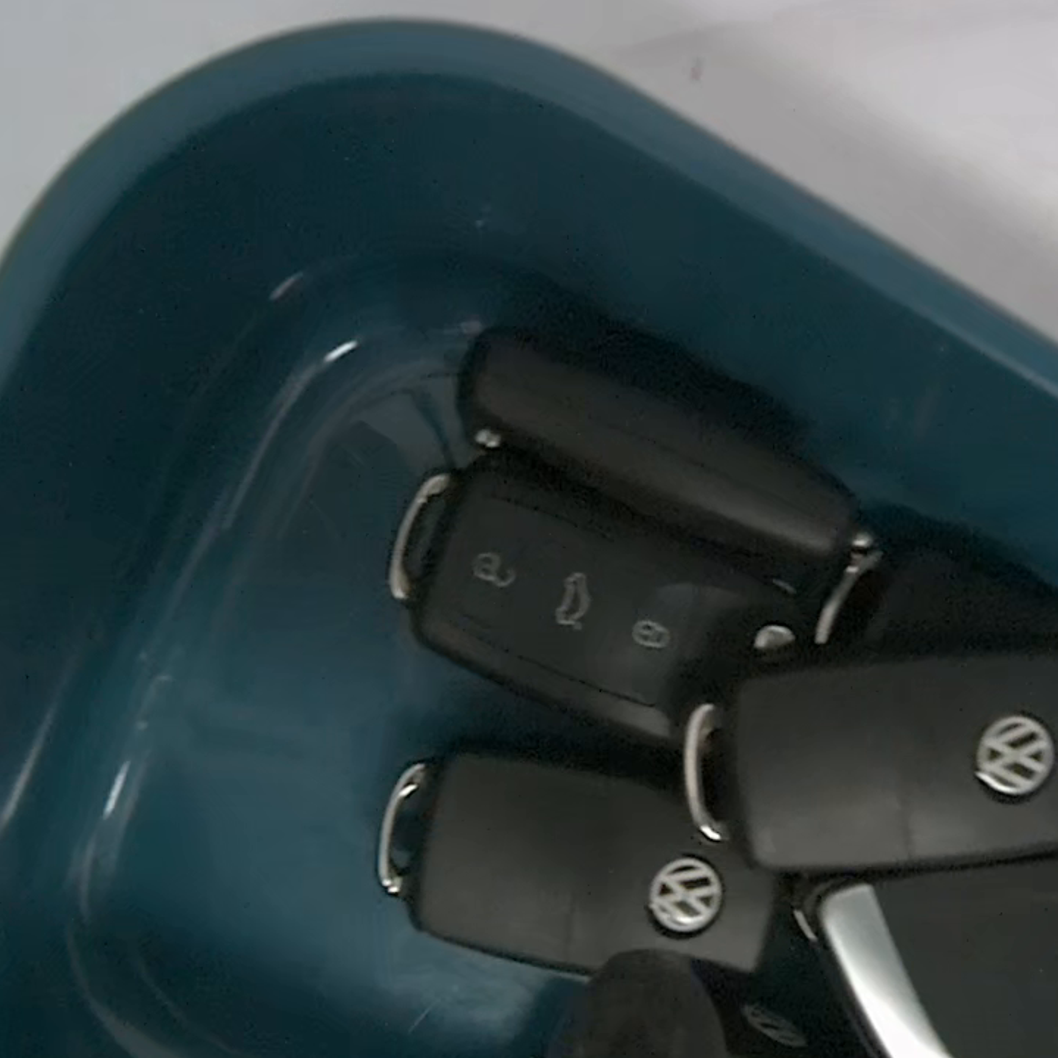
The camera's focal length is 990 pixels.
> Compute the real length of the black car key at (560, 867). Use a full sentence.
The physical length of the black car key at (560, 867) comes to roughly 0.067m.
> How broad is the black car key at (560, 867)? Use a full sentence.
The breadth of the black car key at (560, 867) is about 0.030m.
> Guess how far the dark rounded car key at (1020, 977) is from the lens. Use a full sentence.
The scene depth at the dark rounded car key at (1020, 977) is 0.159m.
